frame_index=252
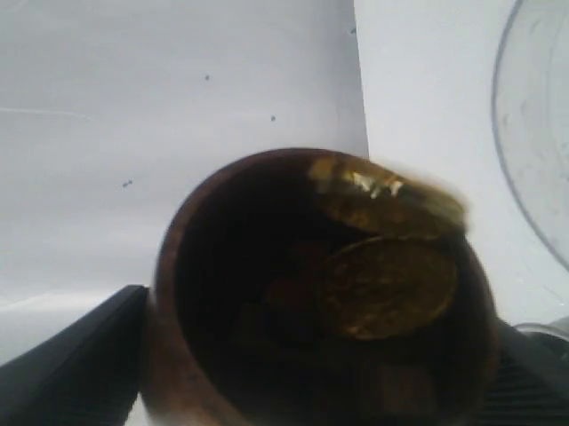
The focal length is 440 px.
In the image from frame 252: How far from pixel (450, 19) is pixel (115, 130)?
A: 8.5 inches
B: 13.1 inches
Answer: B
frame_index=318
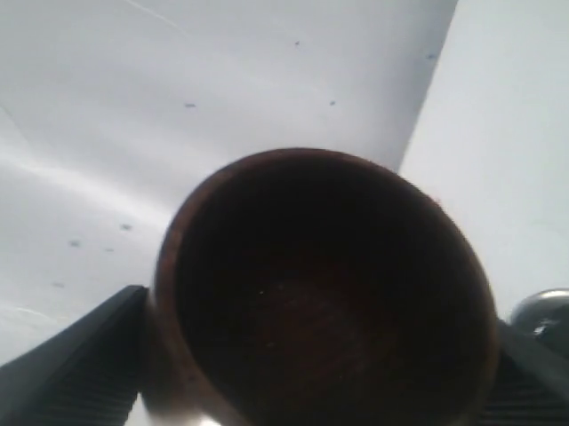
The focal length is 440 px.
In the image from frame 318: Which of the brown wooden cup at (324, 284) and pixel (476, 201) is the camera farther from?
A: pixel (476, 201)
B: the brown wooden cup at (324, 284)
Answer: A
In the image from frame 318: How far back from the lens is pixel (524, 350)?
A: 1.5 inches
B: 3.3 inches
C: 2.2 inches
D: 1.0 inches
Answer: B
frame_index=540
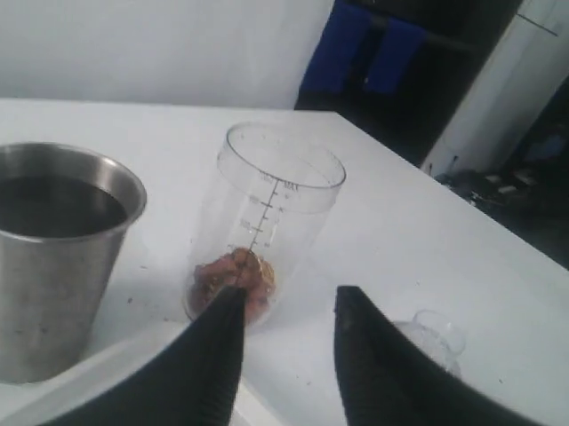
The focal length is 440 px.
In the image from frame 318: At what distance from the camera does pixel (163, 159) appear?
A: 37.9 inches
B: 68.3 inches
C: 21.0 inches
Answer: C
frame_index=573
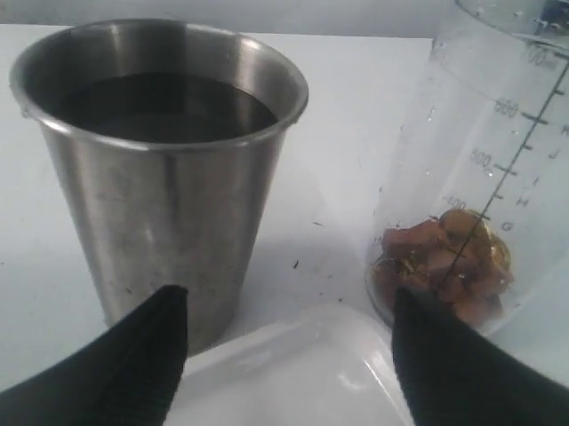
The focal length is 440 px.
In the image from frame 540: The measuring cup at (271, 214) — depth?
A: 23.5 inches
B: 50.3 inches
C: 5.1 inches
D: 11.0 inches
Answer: D
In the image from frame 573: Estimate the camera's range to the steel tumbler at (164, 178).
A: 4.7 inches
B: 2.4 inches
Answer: A
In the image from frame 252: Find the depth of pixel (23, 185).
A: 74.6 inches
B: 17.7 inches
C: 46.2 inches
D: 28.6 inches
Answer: B
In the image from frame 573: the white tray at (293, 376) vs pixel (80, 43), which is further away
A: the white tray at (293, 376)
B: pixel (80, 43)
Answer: A
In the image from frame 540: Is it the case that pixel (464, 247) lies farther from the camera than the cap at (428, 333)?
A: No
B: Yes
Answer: B
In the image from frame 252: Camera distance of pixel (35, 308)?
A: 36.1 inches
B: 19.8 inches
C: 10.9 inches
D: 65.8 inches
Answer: B
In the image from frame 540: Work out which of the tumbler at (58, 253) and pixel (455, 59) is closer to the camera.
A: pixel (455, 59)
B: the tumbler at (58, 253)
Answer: B
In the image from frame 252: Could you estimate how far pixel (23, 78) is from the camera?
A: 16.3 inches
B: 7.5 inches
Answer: A
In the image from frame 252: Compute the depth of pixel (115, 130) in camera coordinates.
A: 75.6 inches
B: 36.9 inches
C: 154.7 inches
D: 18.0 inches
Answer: D
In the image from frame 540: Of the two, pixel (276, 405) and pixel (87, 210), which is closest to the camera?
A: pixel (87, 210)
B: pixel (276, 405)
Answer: A
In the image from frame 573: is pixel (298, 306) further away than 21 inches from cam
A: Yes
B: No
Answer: B
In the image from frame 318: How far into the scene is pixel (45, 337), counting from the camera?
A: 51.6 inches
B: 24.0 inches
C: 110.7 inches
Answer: B
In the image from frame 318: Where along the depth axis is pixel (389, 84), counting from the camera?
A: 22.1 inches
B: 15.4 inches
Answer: A
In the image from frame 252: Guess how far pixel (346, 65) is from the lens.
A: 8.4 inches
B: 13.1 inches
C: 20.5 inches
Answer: C
